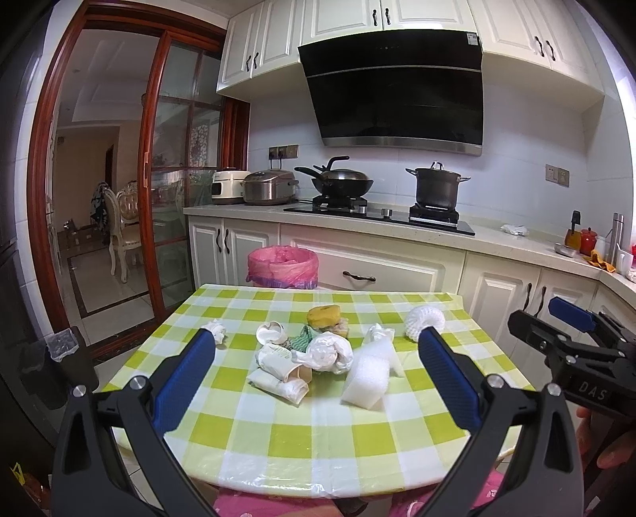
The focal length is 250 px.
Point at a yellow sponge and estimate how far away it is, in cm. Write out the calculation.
Pixel: (323, 316)
Edge pixels: (307, 319), (340, 314)
Apparent size = √((340 − 307)² + (319 − 314)²) = 33 px
Physical size ≈ 6.8 cm
Distance from the camera = focal length × physical size / apparent size = 250 × 6.8 / 33 = 51.5 cm
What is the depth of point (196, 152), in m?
1.521
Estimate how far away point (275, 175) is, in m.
1.338
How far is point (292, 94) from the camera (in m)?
1.455
